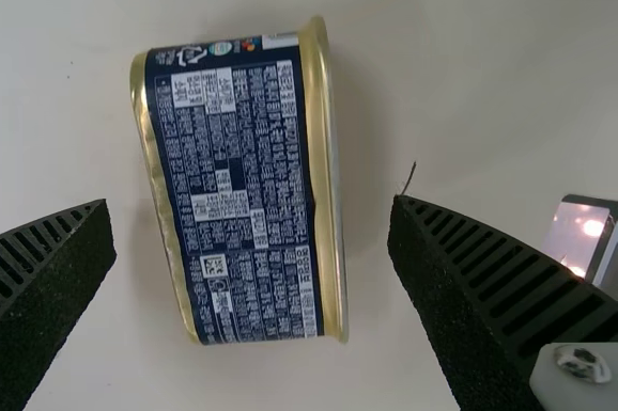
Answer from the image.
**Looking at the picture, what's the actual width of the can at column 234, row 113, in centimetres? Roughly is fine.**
Just about 5 centimetres.

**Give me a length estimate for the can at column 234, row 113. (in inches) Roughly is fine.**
That's around 3 inches.

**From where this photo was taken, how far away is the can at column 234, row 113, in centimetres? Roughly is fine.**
I'd say 11 centimetres.

